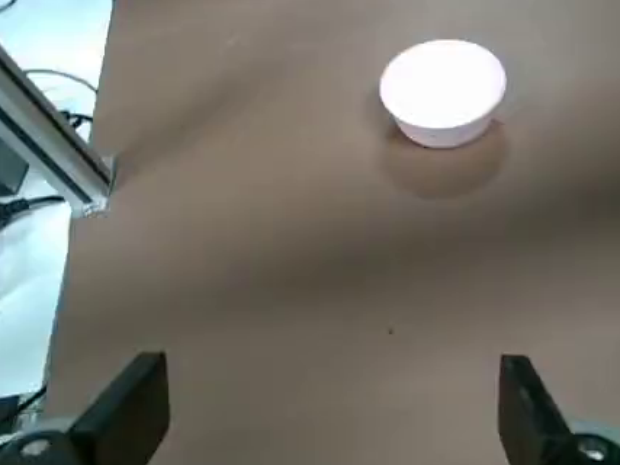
<question>If I want the fingers aimed exactly at the tiny white roundish vitamin box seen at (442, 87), how do I shift them without going forward? Use centimetres.</question>
<answer>right by 7.3, up by 8.9</answer>
<question>Robot, how far forward along the approach axis is the tiny white roundish vitamin box from your fingertips? Use centimetres.</question>
<answer>40.8</answer>
